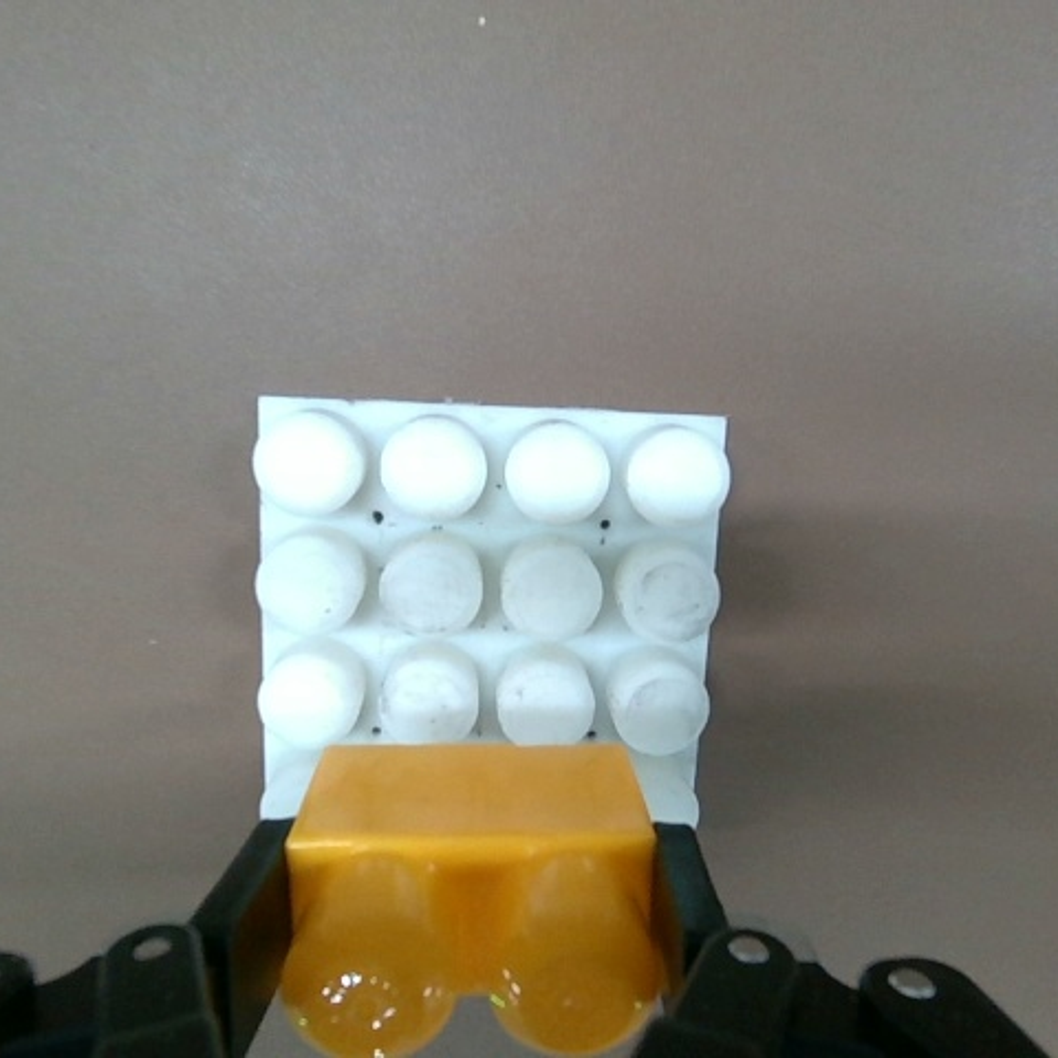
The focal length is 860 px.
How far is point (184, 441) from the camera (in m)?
0.234
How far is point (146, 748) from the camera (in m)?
0.250
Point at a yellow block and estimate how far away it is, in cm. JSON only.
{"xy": [477, 878], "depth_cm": 14.1}
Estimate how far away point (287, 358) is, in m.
0.231
